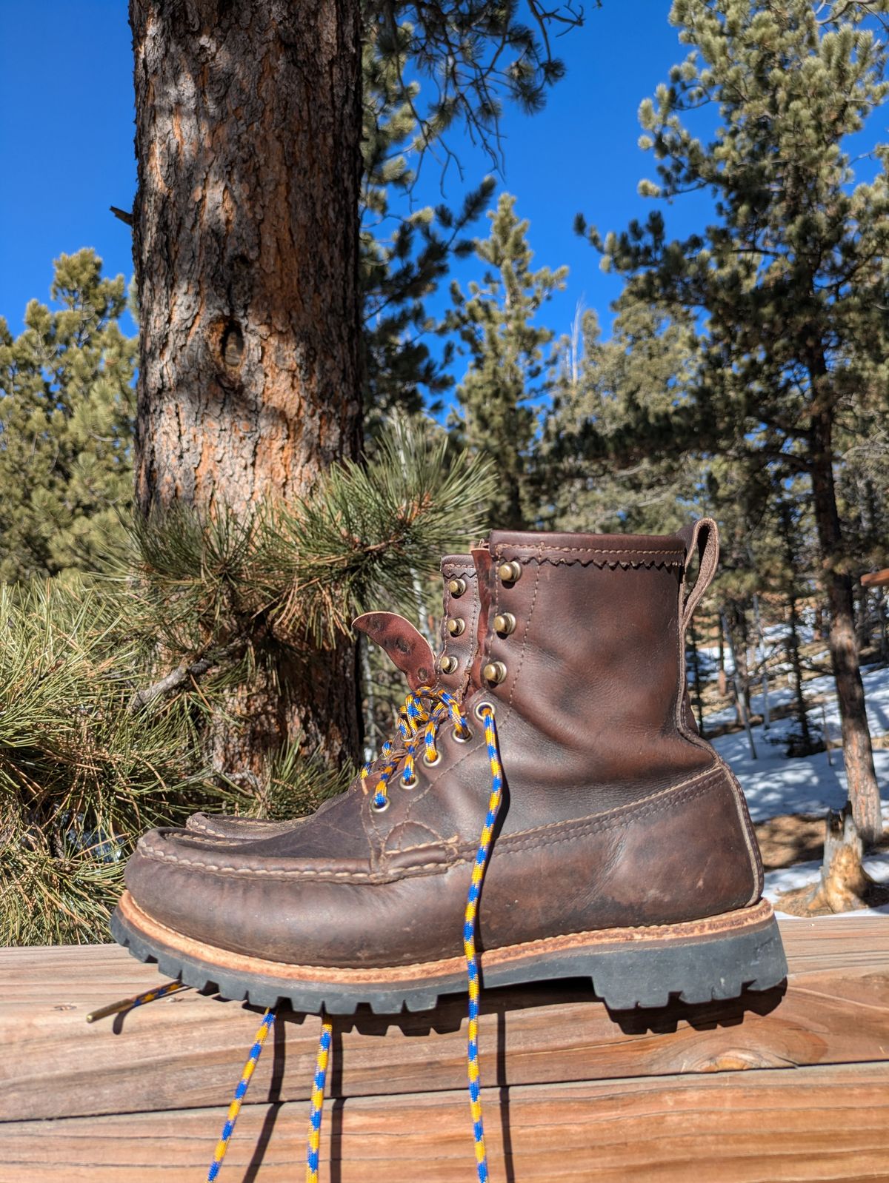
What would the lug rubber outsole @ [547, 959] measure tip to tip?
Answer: 31.0 centimeters or so.
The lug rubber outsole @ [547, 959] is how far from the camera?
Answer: About 53.3 centimeters from the camera.
